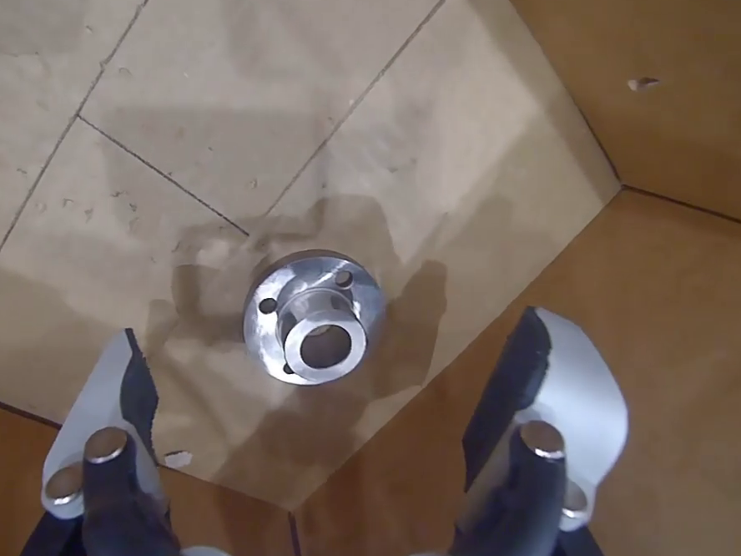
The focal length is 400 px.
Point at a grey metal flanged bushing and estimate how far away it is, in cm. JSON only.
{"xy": [316, 311], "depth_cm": 13.4}
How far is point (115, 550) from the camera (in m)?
0.064
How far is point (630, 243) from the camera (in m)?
0.152
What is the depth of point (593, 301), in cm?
15.3
